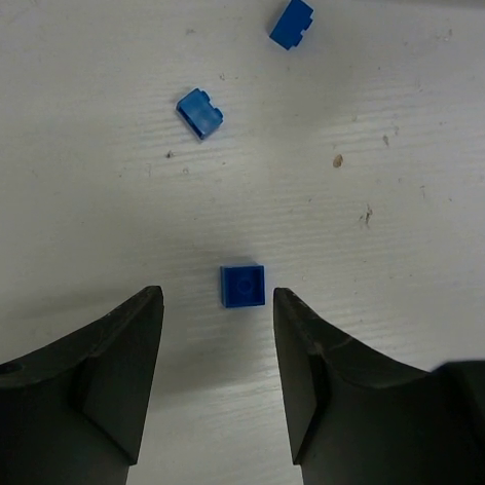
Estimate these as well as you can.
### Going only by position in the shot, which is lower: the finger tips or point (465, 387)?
point (465, 387)

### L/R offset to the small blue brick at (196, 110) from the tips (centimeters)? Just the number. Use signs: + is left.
1.0

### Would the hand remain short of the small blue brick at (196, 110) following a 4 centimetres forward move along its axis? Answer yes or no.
yes

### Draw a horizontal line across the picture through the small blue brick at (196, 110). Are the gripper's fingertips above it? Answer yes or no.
no

